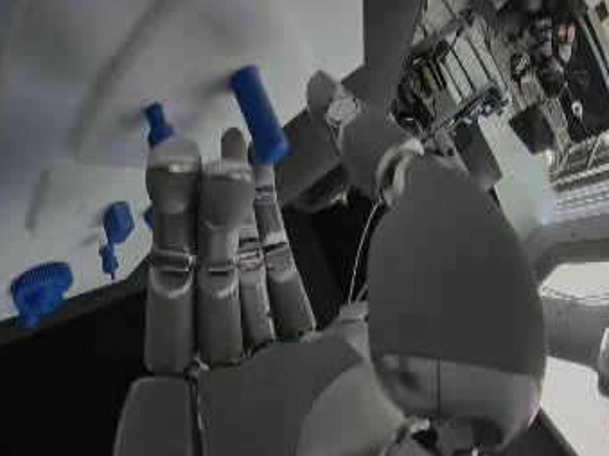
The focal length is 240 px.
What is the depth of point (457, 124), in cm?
124.5
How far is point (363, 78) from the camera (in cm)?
24.8
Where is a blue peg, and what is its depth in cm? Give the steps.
Position in the image: (257, 114)
Edges: (240, 68), (277, 161)
Size in the image = sqrt((277 - 240)^2 + (161 - 68)^2) = 100 px
True size: about 4.5 cm
Depth = focal length * true size / size in the image = 240 * 4.5 / 100 = 10.8 cm
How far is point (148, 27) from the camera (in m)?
0.066
